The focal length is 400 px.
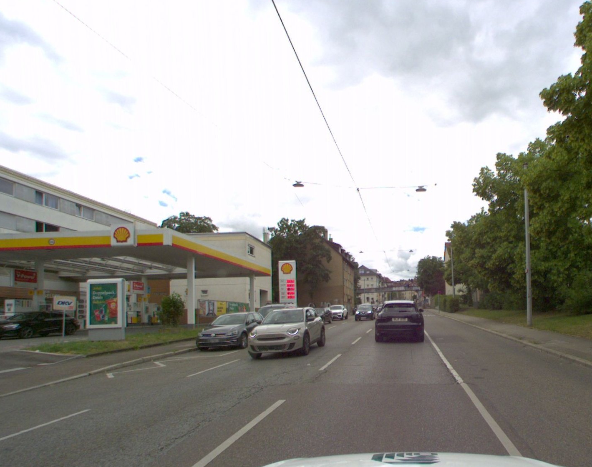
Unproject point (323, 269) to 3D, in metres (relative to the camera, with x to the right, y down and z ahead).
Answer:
(4.82, 5.84, 66.93)

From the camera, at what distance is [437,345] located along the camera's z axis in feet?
43.6

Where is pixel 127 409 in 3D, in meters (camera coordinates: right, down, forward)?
(-2.62, 2.82, 7.01)

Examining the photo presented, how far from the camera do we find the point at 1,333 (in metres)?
23.6

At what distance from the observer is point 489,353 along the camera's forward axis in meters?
10.5

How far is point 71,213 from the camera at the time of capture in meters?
45.8

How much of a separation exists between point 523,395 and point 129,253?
26.5 meters

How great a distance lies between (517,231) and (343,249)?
54.7 metres

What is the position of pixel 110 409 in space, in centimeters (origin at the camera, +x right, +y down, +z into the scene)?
(-286, 281, 705)

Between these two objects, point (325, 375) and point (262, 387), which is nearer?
point (262, 387)

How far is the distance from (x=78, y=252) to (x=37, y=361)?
48.6ft

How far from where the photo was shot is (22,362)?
13.9m

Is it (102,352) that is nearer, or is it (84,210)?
(102,352)

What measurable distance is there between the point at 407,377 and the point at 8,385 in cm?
929

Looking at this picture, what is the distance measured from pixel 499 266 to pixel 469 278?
16.0 meters

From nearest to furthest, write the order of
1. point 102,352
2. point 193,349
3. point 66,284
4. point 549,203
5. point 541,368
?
point 541,368, point 549,203, point 102,352, point 193,349, point 66,284

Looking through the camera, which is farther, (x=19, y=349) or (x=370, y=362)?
(x=19, y=349)

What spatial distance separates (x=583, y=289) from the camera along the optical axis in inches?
704

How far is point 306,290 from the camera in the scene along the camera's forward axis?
71107mm

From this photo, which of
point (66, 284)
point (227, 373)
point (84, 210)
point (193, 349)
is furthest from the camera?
point (84, 210)

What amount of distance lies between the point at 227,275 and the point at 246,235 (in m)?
10.5

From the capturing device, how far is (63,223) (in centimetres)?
4440

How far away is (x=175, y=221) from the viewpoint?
6920 centimetres
